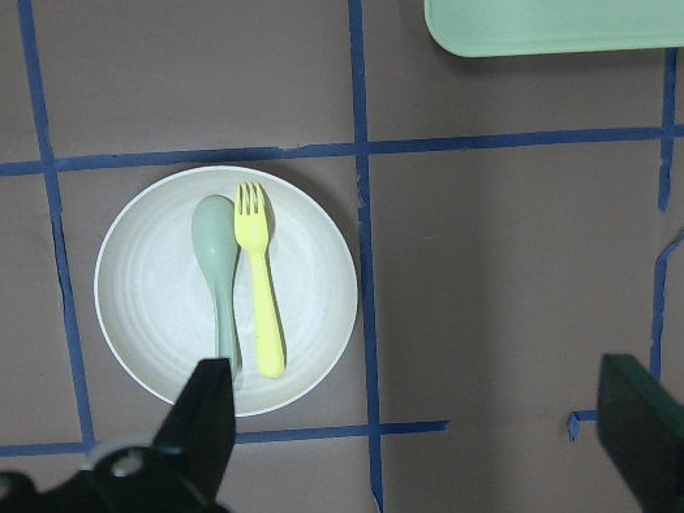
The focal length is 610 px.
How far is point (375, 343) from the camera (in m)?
0.497
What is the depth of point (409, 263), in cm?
48.4
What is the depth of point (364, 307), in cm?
49.1
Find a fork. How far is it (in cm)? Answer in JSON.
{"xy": [250, 210], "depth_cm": 45.4}
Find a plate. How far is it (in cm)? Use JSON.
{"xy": [155, 310], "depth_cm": 48.3}
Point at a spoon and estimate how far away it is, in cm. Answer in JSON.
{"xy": [213, 219], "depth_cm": 46.0}
